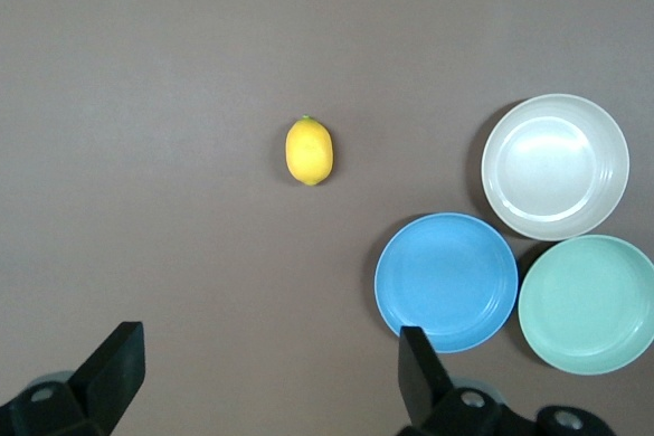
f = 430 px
Say whether the lemon is less than 300 mm from the pincer tips. Return a boolean.
Answer:
False
